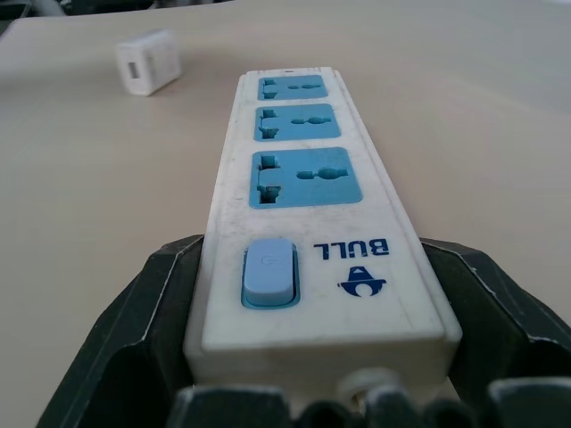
The estimated distance from the blue switch located at (268, 270) to point (398, 221) is 4 centimetres.
Relative to the camera, the blue switch located at (268, 270) sits at a depth of 7 centimetres.
Point (188, 253) sits 8 centimetres from the camera.
From the lens, point (196, 341) is about 7 centimetres away.
